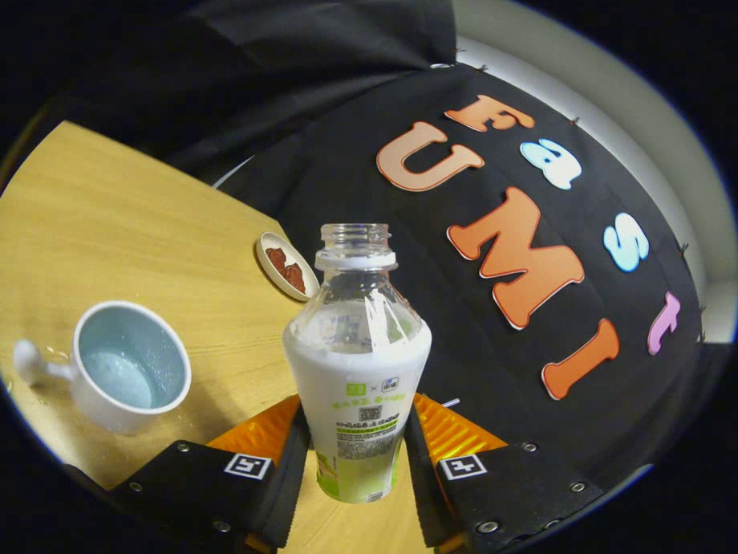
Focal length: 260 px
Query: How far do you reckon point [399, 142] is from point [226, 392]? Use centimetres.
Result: 84.2
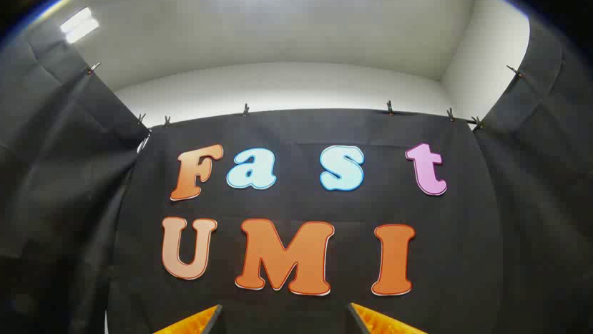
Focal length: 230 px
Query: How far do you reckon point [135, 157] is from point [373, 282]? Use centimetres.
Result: 142.1
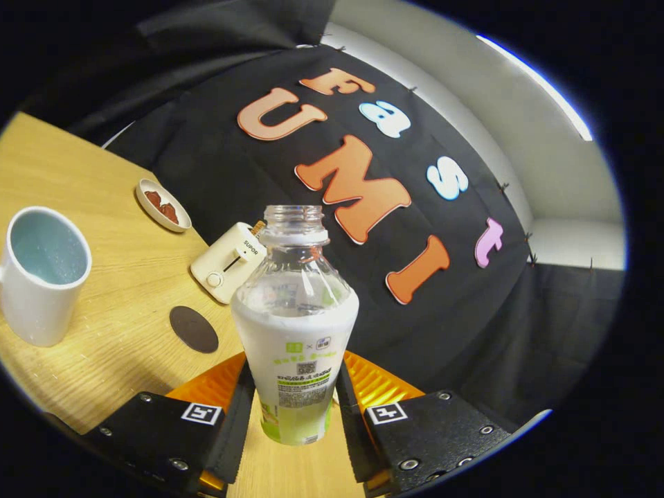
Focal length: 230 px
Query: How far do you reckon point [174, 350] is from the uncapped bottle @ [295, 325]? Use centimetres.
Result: 22.5
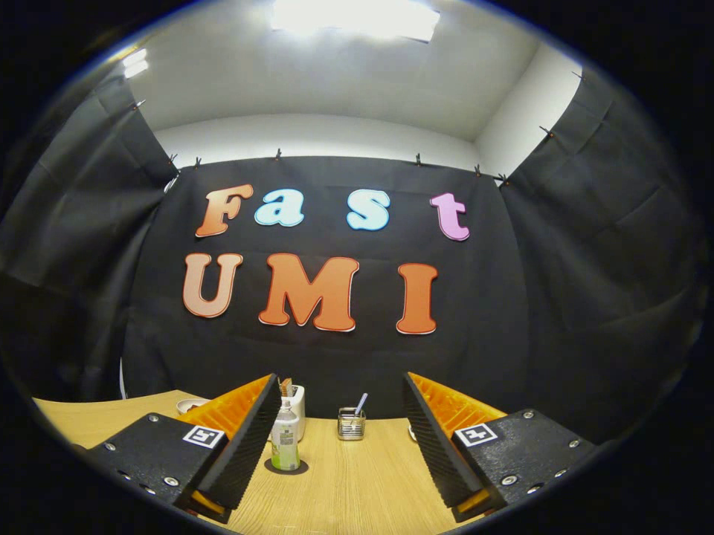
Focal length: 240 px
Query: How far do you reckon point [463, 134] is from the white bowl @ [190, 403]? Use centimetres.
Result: 299.5
